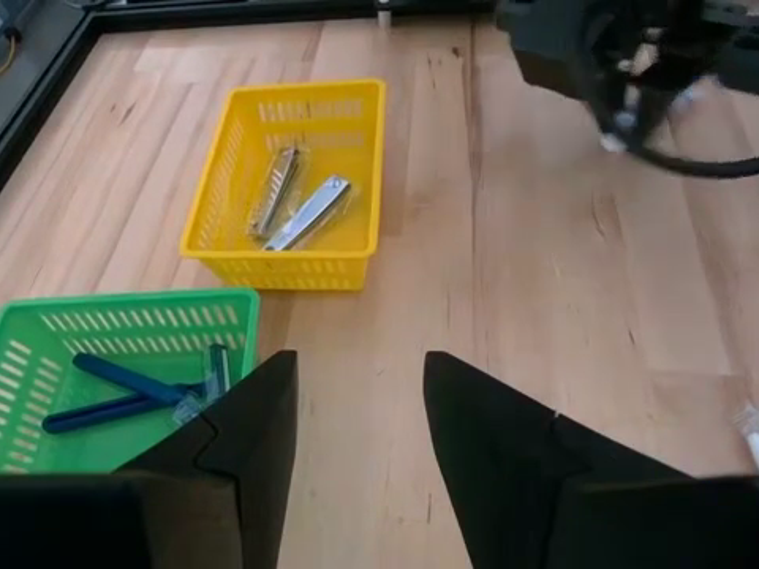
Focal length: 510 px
Query: Answer right or left: which side of the green bin near x=15, y=397 is the gripper on in the image?
Result: right
Query: Is the yellow bin near x=283, y=261 placed to the right of the hand?
Result: No
Query: quick one: in the image, would the green bin near x=15, y=397 go down or up to get to the yellow bin near x=283, y=261?
Result: up
